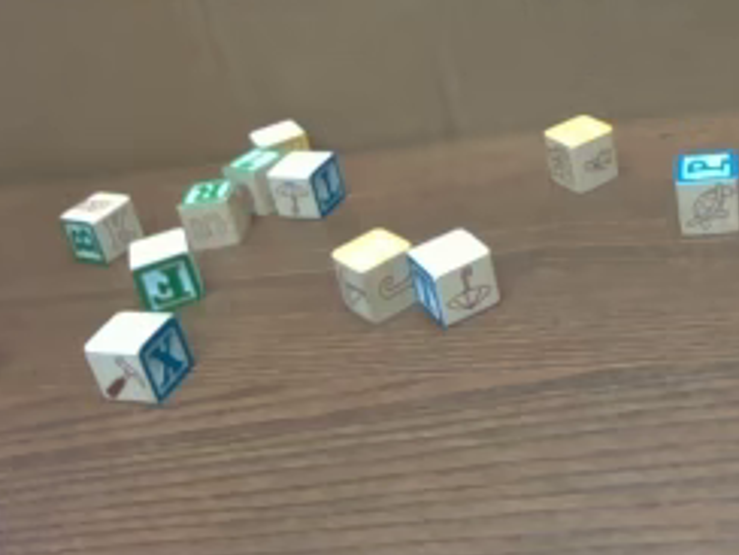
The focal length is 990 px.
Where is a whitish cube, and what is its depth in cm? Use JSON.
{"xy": [455, 289], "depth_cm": 45.3}
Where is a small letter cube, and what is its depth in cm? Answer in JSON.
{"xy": [707, 168], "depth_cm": 48.2}
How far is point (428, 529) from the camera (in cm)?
34.6
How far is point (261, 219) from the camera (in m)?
0.597
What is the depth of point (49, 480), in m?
0.408
